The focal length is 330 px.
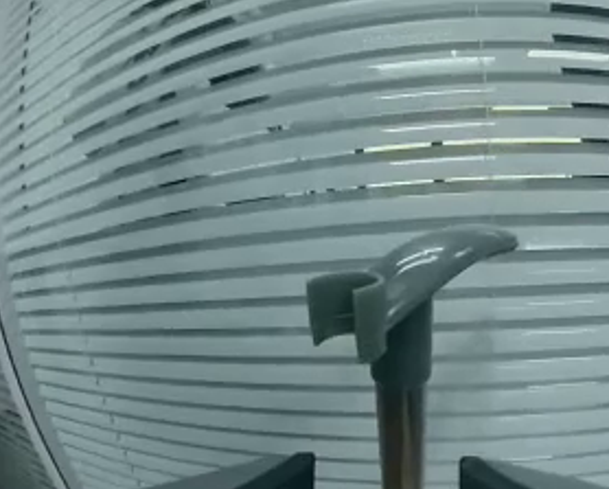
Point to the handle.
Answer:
(399, 474)

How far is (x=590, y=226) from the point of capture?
6.14 inches

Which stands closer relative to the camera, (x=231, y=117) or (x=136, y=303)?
(x=231, y=117)

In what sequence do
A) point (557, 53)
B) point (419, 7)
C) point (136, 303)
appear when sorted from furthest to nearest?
point (136, 303) → point (419, 7) → point (557, 53)

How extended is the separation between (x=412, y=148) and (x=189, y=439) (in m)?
0.32

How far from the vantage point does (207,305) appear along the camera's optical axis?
10.18 inches

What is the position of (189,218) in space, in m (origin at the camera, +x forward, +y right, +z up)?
(0.255, -0.086, 0.021)

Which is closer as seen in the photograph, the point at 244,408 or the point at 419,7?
the point at 419,7

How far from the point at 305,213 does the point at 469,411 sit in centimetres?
17.9

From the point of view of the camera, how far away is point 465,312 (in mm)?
189

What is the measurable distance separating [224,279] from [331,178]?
10.8 centimetres

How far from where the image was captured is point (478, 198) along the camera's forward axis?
0.594ft

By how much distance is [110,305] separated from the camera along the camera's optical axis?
0.983 feet

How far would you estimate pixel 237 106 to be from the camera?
232mm

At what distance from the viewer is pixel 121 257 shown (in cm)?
28.6

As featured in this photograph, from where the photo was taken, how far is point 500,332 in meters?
0.18

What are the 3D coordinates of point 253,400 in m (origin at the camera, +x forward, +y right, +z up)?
(0.254, -0.046, -0.124)

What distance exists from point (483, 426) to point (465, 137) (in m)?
0.20
